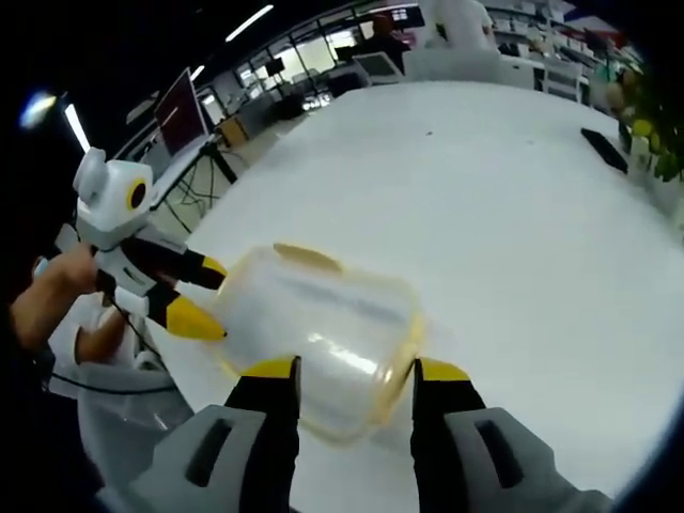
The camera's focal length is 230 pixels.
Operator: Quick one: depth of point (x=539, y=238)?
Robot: approx. 18.5 cm
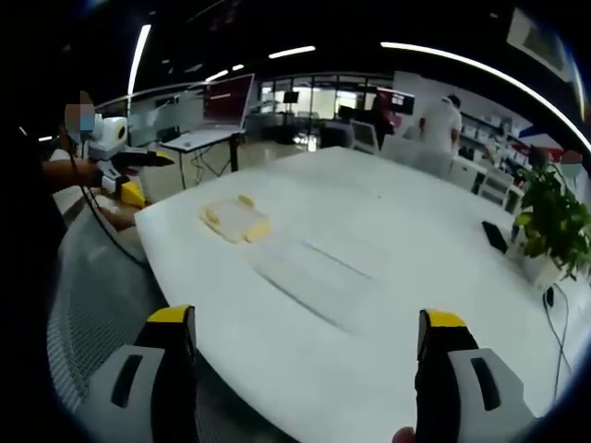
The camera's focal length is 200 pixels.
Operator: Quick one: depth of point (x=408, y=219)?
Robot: approx. 47.4 cm
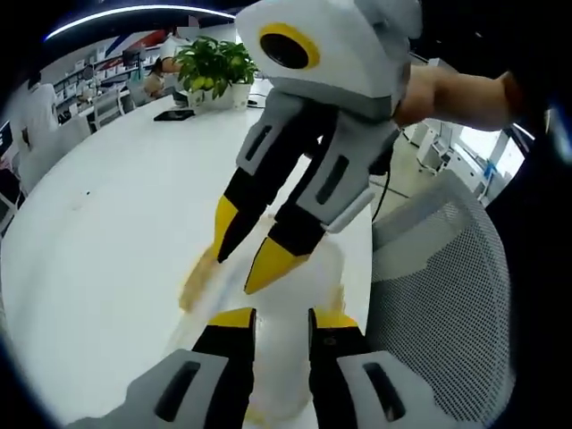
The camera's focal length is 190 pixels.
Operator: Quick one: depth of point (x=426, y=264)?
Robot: approx. 19.8 cm
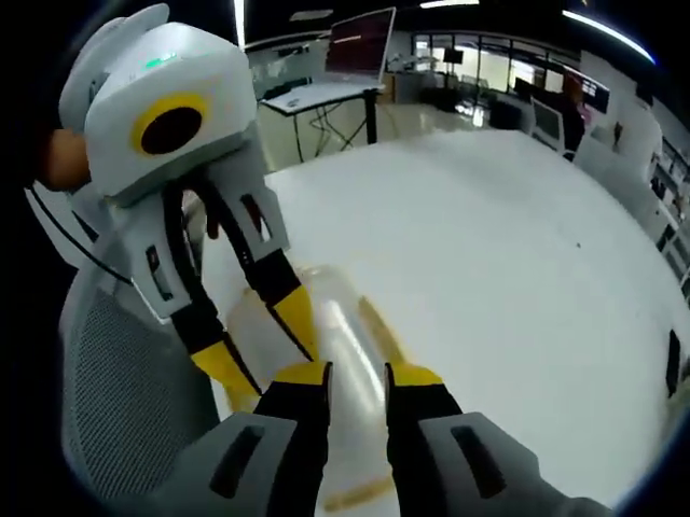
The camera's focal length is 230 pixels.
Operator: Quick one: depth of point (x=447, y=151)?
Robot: approx. 49.0 cm
